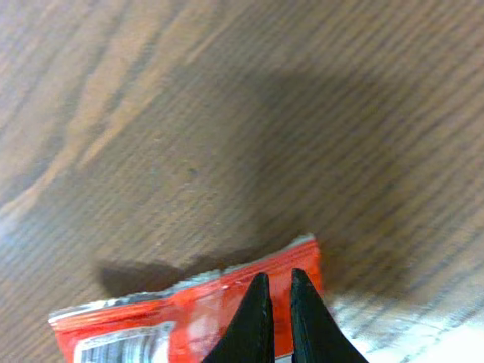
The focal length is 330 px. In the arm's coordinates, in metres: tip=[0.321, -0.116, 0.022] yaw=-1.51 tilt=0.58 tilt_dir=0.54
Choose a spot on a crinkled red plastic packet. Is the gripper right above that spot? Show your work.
Crinkled red plastic packet: at (161, 327)
Where the gripper would land: (297, 277)
Offset right in the image ~ -0.060 m
Offset up in the image ~ -0.024 m
Image right, in the arm's axes = (cos(yaw), sin(yaw)) = (cos(-1.51), sin(-1.51)) = (0.061, -0.998)
Image up, in the arm's axes = (-sin(yaw), cos(yaw)) = (0.998, 0.061)
Move = offset right * image right + offset up * image up = -0.060 * (0.061, -0.998) + (-0.024) * (0.998, 0.061) = (-0.028, 0.058) m
Target = tip + move = (0.321, -0.116) + (-0.028, 0.058) = (0.293, -0.058) m
Distance to move = sqrt((-0.028)**2 + 0.058**2) = 0.064 m
Lined up (within 0.02 m)? 0.064 >= 0.02, so no
